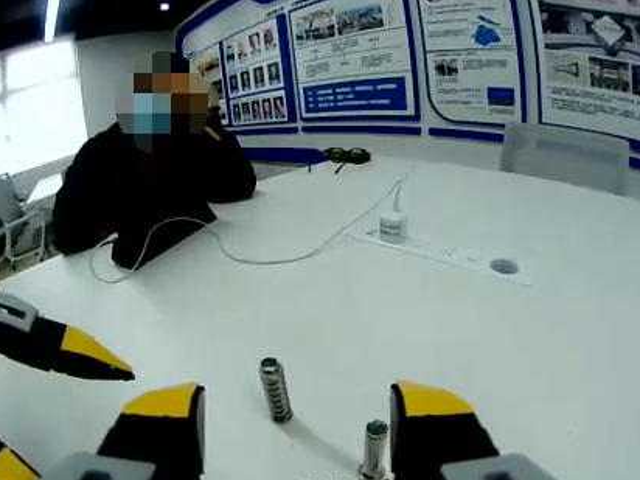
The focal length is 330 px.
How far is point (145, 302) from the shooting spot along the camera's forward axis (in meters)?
0.373

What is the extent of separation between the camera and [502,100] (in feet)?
5.475

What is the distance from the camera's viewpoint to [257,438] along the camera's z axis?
0.649 feet

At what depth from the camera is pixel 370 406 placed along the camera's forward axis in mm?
221

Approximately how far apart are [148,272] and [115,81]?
182.59 inches

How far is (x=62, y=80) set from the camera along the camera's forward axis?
2.945m

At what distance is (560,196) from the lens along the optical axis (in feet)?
2.063

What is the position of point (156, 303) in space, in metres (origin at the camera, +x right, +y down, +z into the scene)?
(-0.204, 0.081, 0.368)

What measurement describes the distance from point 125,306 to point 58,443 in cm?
21.9

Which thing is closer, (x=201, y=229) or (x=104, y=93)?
(x=201, y=229)

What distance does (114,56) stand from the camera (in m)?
3.402

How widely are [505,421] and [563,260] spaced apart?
0.303m

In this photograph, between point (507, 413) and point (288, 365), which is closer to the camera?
point (507, 413)

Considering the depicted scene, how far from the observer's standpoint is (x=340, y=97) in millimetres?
2519

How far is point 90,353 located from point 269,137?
11.140ft

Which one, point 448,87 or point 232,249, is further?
point 448,87

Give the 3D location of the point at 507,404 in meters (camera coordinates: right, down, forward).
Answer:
(0.145, 0.126, 0.197)

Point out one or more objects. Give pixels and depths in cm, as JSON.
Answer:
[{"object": "bare pin", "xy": [375, 445], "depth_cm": 14.3}]
